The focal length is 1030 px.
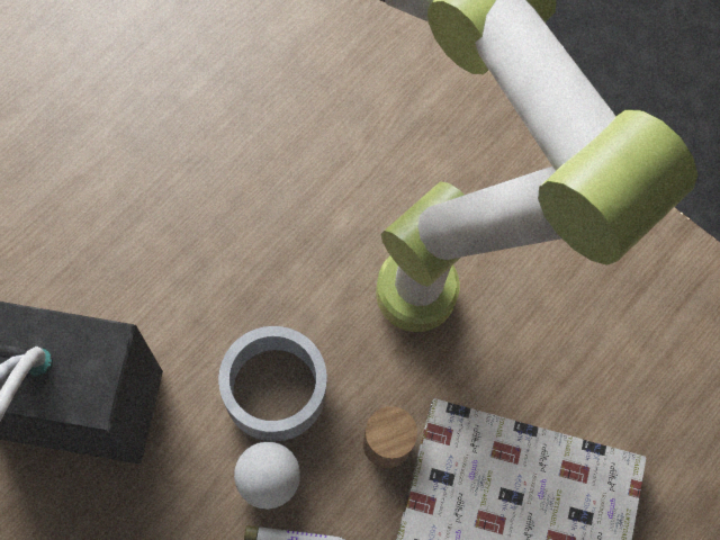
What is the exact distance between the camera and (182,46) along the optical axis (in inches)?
41.74

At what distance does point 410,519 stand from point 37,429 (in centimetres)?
31.8

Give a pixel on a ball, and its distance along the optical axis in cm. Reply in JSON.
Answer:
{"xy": [267, 475], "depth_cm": 86.4}

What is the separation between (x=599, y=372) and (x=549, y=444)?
0.320 feet

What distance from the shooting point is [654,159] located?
1.765ft

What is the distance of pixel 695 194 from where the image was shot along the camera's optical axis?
1.879m

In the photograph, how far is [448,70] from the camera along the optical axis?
3.491ft

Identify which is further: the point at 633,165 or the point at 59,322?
the point at 59,322

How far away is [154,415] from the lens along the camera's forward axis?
0.933 metres

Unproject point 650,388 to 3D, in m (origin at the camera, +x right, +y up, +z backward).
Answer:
(0.271, -0.111, -0.961)

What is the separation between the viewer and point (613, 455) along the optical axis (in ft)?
2.980

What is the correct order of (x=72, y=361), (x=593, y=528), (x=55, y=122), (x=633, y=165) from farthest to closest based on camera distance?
(x=55, y=122), (x=593, y=528), (x=72, y=361), (x=633, y=165)

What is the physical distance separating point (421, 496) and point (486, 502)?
57 mm

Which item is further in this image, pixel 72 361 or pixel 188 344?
pixel 188 344

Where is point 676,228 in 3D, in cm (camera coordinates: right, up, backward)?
(31.2, 4.0, -101.5)

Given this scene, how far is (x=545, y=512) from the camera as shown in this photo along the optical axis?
889 millimetres

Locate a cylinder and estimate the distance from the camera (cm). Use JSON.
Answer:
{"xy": [389, 437], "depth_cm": 87.8}

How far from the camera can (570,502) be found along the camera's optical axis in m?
0.893

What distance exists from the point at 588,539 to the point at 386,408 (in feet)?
0.677
